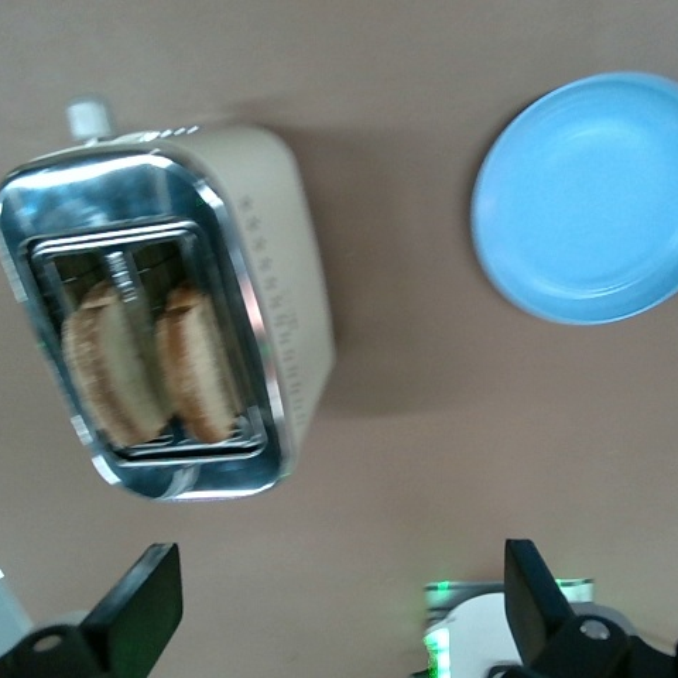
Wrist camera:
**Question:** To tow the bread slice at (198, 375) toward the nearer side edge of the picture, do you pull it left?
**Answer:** yes

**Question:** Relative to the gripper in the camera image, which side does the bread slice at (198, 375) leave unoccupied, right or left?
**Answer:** right

